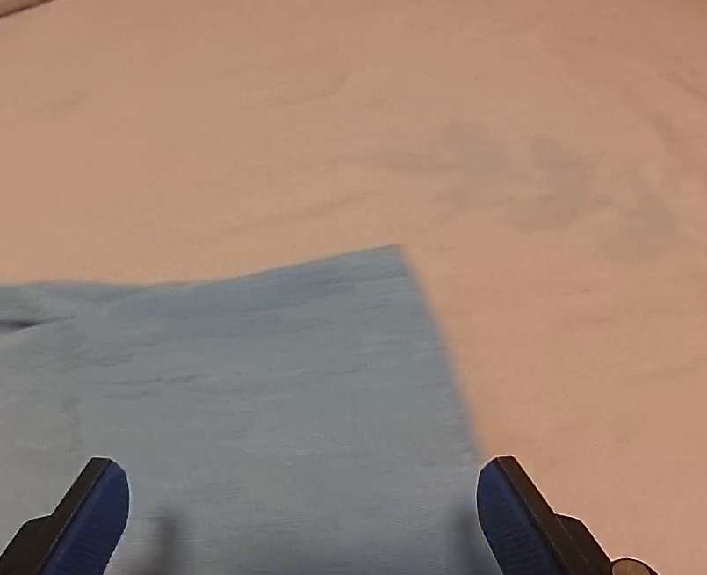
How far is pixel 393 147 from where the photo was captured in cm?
27.5

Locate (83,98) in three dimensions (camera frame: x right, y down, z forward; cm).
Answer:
(-18.1, -13.2, 32.3)

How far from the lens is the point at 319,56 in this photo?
1.137ft

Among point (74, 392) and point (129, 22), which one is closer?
point (74, 392)

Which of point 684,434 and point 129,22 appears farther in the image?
point 129,22

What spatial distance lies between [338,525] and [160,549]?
0.054m

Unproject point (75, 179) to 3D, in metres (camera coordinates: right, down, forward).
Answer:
(-0.149, -0.060, 0.263)

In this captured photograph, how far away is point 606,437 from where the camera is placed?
169 millimetres

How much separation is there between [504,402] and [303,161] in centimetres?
15.5

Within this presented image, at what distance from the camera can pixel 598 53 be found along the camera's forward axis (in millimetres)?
371

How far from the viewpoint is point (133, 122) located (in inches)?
11.71

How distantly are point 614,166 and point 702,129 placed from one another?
0.372ft

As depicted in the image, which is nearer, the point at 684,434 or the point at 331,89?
the point at 684,434

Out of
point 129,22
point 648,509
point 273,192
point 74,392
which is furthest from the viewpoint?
point 129,22

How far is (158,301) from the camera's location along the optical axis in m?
0.193

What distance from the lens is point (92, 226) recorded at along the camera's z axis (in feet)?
0.779

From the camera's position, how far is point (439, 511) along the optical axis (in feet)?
0.490

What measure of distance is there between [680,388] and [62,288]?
9.35 inches

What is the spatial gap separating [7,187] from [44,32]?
0.265 metres

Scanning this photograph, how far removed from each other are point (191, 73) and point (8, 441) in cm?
26.8

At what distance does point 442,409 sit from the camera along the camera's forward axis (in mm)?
171

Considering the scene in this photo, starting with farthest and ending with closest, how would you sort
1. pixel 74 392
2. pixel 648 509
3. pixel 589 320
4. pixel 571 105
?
pixel 571 105, pixel 589 320, pixel 74 392, pixel 648 509

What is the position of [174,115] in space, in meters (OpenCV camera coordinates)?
(-0.105, -0.104, 0.302)
